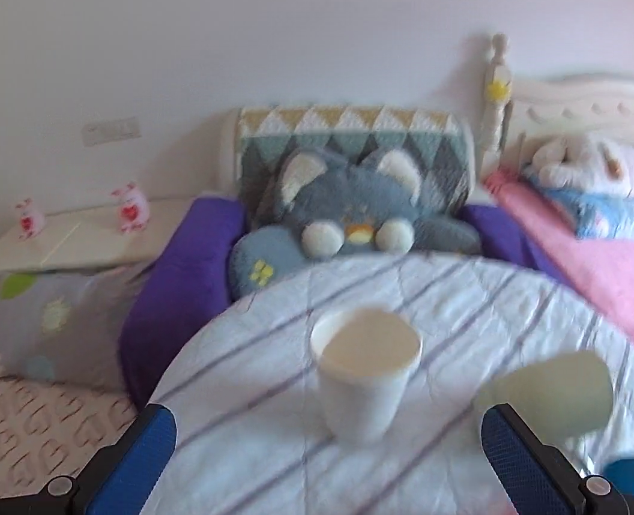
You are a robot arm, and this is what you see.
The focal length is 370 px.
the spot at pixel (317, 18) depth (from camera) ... 991 millimetres
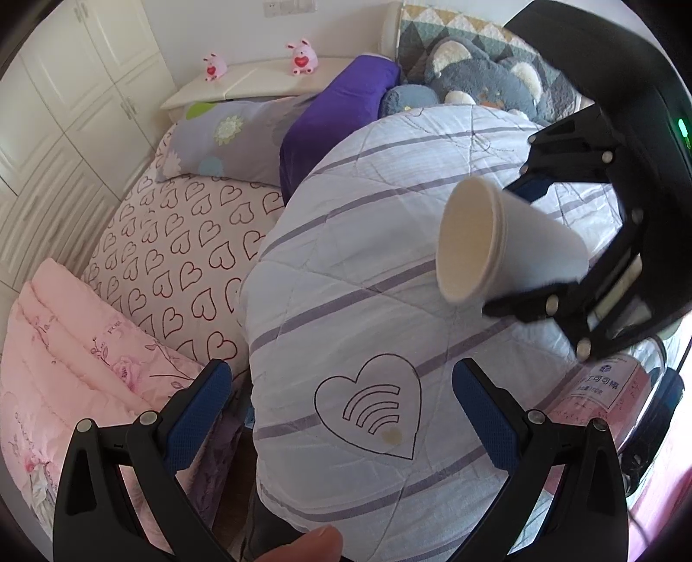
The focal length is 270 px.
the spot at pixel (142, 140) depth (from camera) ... 1141 millimetres
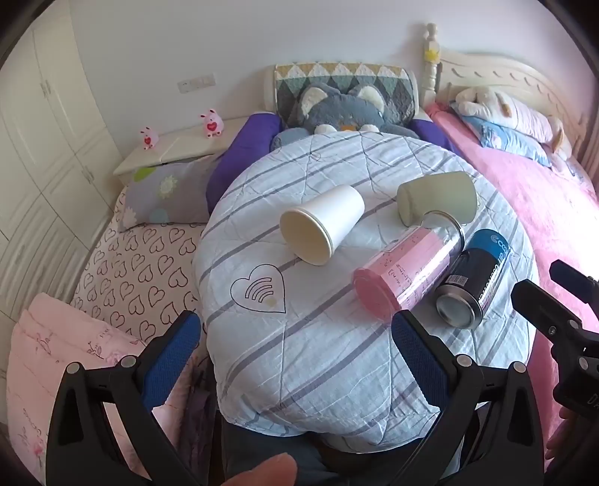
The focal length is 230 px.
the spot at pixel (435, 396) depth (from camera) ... 58 millimetres
